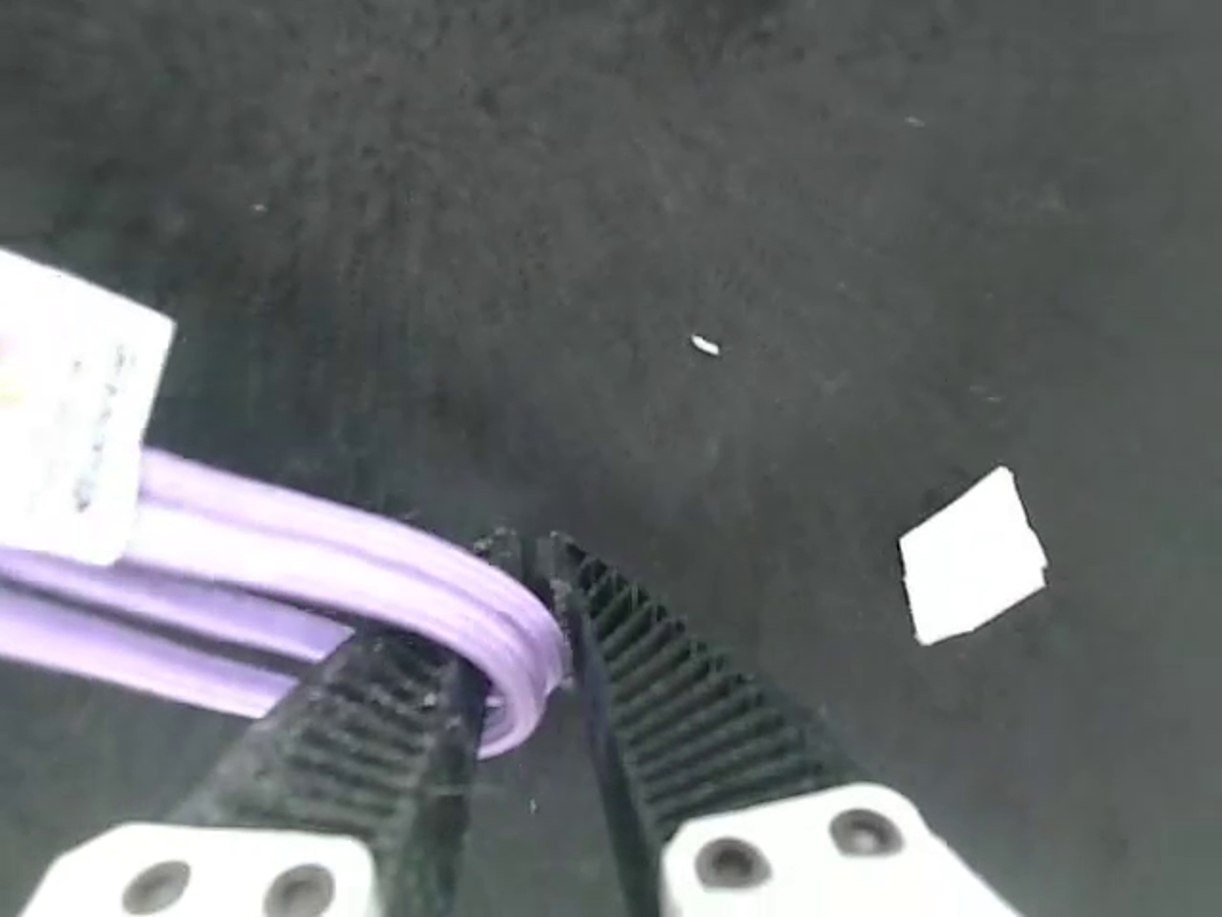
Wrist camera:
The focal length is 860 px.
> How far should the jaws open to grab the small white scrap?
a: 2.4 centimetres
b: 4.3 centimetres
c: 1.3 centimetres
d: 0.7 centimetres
a: 2.4 centimetres
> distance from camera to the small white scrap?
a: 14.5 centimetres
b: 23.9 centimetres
a: 14.5 centimetres
